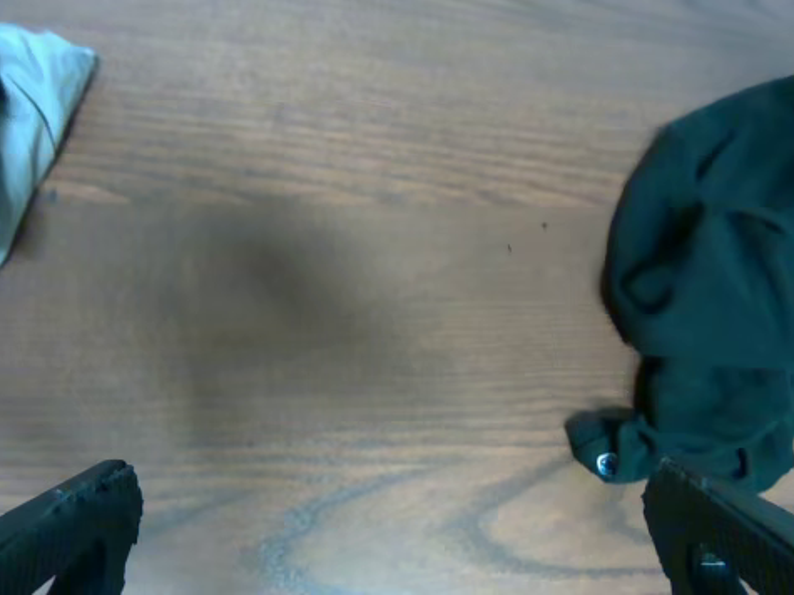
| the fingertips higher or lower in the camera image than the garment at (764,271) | lower |
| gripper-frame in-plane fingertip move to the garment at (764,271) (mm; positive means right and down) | (+263, +81) |
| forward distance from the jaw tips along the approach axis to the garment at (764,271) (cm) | 28.2 |
